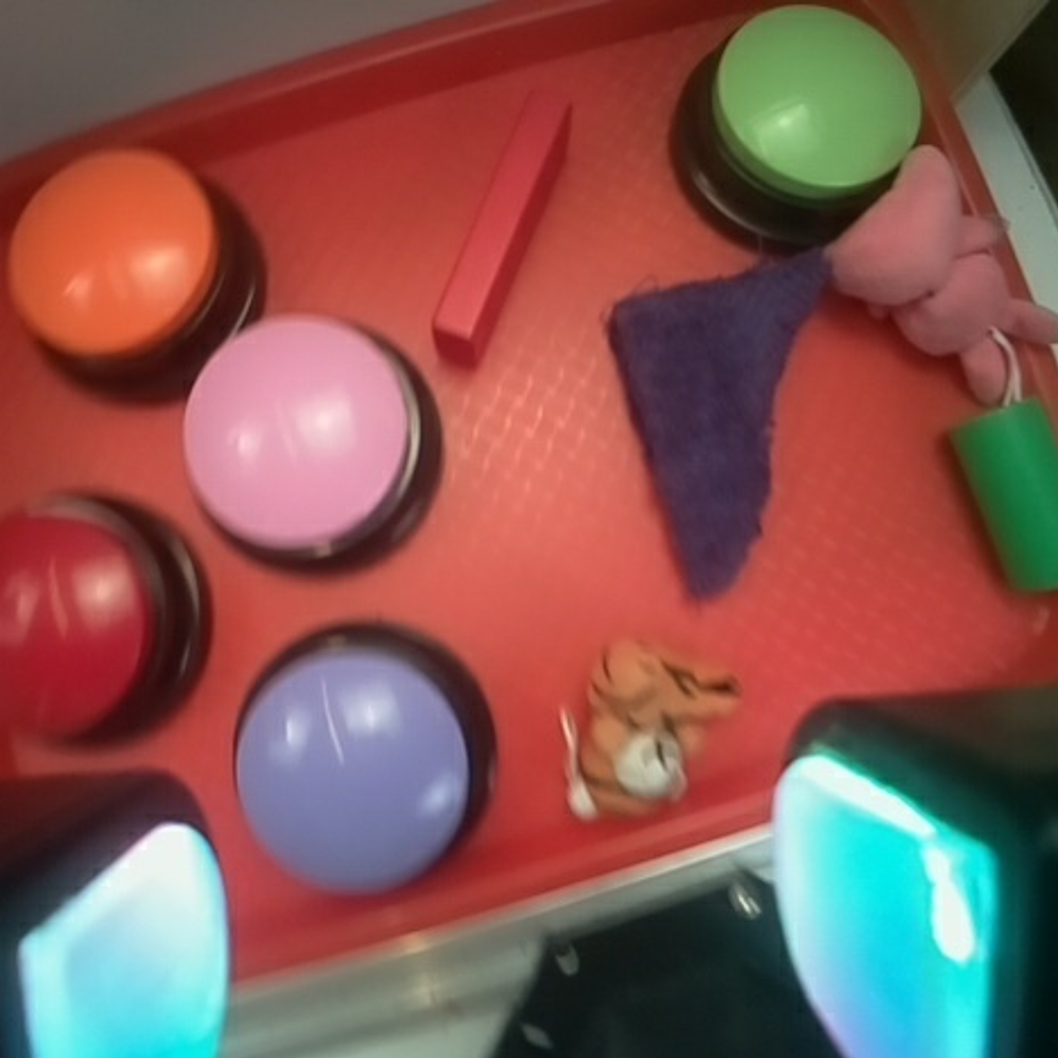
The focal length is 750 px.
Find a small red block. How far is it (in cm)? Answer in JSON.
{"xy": [505, 222], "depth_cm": 24.3}
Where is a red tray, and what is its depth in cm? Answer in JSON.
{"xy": [500, 509], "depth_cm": 26.1}
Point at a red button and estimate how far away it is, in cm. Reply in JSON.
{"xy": [46, 622], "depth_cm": 22.8}
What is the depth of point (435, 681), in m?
0.232
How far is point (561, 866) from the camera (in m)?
0.242
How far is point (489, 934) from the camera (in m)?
0.248
